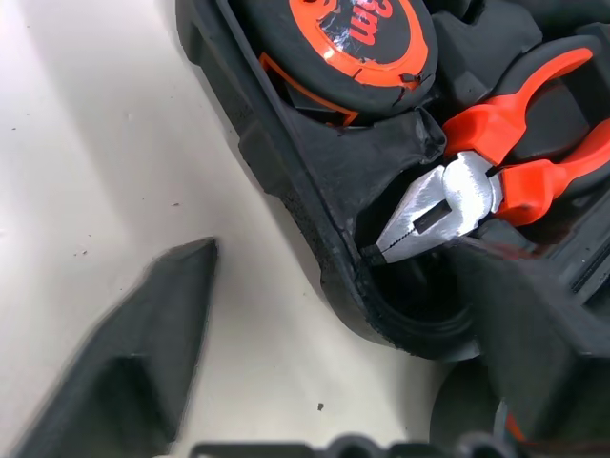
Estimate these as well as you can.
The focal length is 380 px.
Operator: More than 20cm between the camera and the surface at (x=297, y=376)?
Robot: no
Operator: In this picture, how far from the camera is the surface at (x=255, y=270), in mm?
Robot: 108
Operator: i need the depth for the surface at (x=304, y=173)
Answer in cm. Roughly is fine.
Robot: 9
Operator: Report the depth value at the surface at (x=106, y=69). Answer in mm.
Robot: 107
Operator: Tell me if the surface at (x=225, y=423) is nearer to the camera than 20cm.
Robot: yes
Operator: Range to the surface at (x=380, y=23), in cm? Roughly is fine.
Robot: 11
